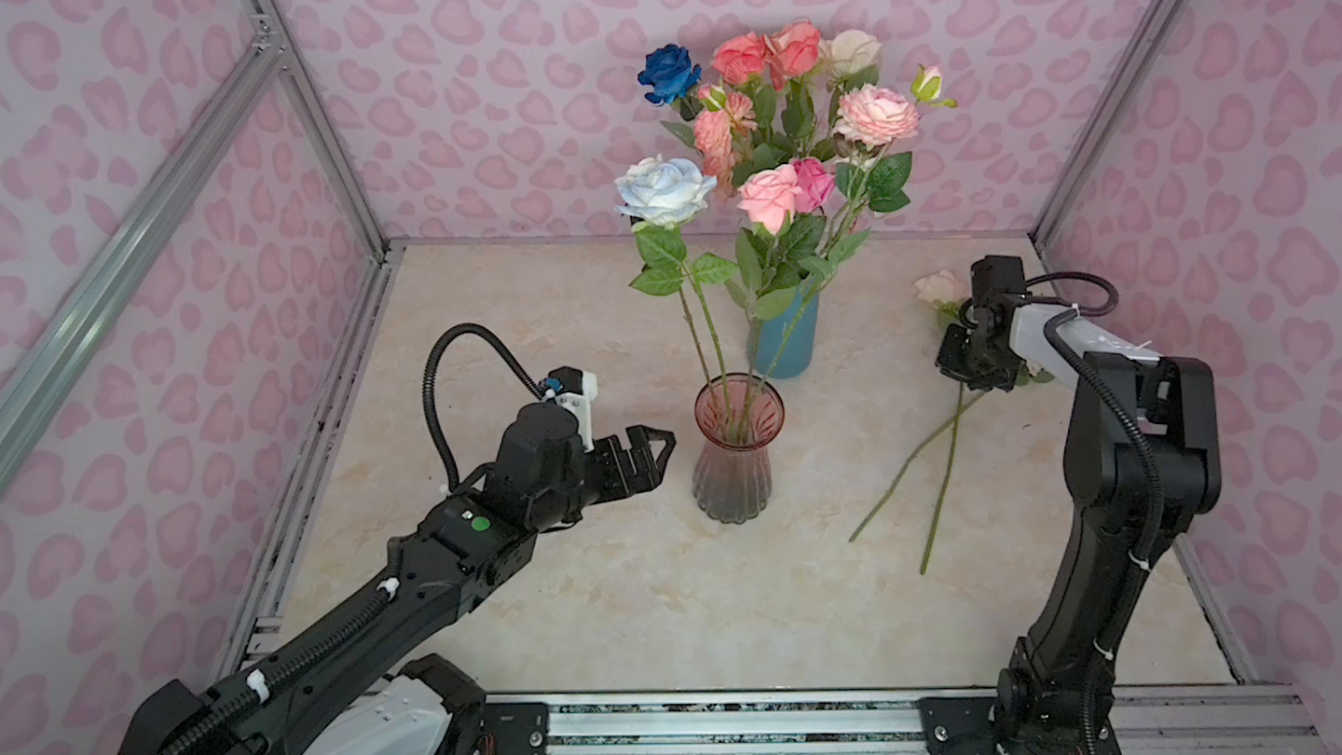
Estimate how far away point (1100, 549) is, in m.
0.579
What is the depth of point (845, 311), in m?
1.139
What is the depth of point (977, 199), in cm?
121.2
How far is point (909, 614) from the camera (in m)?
0.834
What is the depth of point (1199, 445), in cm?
54.7
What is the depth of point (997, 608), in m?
0.838
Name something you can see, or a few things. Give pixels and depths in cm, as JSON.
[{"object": "blue artificial rose", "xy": [671, 75], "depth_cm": 79.3}, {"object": "red ribbed glass vase", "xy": [737, 415], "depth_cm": 82.2}, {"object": "coral pink artificial rose", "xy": [738, 58], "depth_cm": 81.4}, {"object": "pink carnation spray stem", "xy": [717, 129], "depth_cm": 76.3}]
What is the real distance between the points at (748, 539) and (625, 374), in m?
0.305
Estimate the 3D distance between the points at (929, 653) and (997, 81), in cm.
79.2
